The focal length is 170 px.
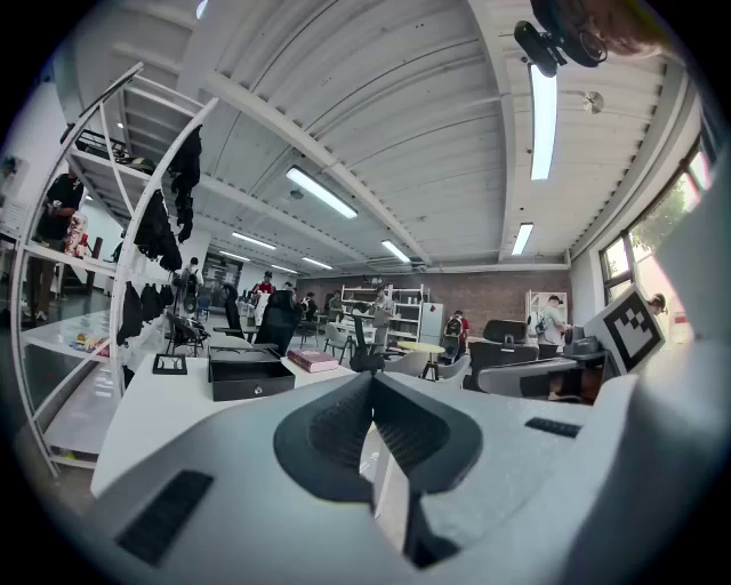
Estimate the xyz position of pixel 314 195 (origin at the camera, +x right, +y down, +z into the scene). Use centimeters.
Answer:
(-91.5, -158.2, 265.5)

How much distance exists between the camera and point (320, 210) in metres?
3.093

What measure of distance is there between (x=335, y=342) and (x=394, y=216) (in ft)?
8.285

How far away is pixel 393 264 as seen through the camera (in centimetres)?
510.4

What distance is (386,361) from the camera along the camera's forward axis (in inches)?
59.18

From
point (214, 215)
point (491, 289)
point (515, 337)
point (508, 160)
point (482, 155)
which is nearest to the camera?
point (515, 337)

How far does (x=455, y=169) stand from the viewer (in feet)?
5.713

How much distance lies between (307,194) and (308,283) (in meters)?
3.133

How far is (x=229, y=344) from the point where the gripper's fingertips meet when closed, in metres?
1.059

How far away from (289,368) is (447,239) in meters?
3.847

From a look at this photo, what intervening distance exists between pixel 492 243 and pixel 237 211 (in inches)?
223.72

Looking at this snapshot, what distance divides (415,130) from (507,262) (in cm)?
410.4

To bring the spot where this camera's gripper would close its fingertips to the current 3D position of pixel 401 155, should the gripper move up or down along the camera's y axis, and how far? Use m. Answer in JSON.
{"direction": "up", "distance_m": 1.618}

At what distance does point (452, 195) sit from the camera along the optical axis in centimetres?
221.9

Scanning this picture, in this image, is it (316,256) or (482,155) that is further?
(316,256)

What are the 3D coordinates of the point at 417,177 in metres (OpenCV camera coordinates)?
(0.653, -1.483, 2.019)

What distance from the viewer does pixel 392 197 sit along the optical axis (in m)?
2.499

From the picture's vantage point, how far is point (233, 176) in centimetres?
206.8

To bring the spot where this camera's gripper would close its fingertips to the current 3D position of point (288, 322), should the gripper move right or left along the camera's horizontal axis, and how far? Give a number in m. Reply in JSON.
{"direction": "left", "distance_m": 0.671}

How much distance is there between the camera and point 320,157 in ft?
5.416

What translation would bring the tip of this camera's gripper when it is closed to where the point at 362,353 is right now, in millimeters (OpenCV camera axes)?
(-74, 690, 1783)

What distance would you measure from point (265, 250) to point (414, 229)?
13.475ft

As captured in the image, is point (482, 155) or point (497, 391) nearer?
point (497, 391)

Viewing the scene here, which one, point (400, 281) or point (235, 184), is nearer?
point (235, 184)

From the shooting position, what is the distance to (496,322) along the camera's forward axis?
1.080m

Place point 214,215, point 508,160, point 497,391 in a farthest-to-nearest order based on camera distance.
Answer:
point 214,215, point 508,160, point 497,391

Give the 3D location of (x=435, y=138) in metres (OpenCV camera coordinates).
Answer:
(0.705, -1.575, 1.396)
